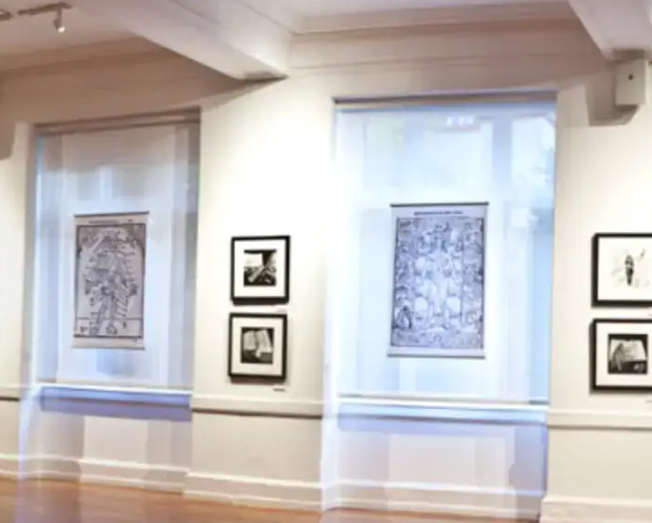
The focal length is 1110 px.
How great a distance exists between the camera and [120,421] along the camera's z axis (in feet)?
38.9

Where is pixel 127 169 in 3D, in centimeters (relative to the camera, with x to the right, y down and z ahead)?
(-208, -96, 1190)

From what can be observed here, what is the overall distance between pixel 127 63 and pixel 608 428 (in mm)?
6068

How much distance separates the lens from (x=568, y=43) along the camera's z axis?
9.60m

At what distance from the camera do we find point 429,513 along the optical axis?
33.0 feet

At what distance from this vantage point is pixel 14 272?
1236cm

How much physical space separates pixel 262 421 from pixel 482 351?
7.20ft

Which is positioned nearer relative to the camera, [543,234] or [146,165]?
[543,234]

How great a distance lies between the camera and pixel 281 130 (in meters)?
10.6

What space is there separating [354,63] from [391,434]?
3482mm

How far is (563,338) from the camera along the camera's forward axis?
31.1 ft

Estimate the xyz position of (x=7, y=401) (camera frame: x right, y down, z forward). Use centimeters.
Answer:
(-345, 153, 1232)

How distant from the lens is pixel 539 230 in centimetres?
999

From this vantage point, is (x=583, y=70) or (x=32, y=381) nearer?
(x=583, y=70)

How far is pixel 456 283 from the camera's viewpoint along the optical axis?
401 inches

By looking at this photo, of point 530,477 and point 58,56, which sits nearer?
point 530,477

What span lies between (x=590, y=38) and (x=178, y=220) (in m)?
4.57

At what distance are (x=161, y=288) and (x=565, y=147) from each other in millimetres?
4490

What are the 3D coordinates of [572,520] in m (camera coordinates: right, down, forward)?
(2.11, 2.22, 9.27)

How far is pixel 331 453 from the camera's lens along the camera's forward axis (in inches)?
410

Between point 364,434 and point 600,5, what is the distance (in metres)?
4.62
